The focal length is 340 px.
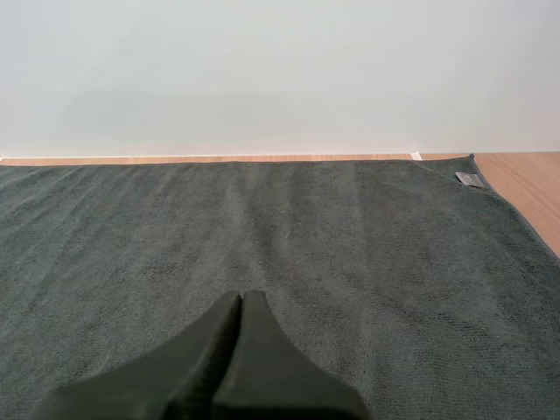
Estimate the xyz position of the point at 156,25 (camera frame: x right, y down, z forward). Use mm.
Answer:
(-147, -216, 387)

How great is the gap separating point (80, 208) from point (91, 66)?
181 mm

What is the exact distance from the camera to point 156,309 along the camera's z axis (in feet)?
0.879

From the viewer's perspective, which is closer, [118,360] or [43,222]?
[118,360]

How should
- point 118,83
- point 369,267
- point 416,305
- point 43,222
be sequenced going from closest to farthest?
point 416,305
point 369,267
point 43,222
point 118,83

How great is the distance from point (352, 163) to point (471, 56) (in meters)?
0.184

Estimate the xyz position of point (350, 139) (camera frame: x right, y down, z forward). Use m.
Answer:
(0.091, -0.101, 0.465)

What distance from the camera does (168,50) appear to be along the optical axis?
1.319 feet

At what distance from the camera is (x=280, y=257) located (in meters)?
0.313

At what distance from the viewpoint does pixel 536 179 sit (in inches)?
16.15

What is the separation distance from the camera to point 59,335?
0.245 m

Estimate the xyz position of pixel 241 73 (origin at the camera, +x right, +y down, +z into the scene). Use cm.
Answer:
(-5.3, -17.2, 41.6)

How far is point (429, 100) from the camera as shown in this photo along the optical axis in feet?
1.398

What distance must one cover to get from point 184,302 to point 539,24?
0.470 m

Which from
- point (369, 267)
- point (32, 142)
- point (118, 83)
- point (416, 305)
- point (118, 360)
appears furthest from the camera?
point (32, 142)

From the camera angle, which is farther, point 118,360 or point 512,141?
point 512,141

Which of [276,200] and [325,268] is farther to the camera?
[276,200]

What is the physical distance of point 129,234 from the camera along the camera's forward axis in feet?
1.119

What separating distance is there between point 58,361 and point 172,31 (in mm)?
352

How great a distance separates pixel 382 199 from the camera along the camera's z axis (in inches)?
15.20

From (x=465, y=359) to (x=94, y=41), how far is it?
49.2 cm

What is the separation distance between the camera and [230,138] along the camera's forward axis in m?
0.470

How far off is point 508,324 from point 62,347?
323 millimetres
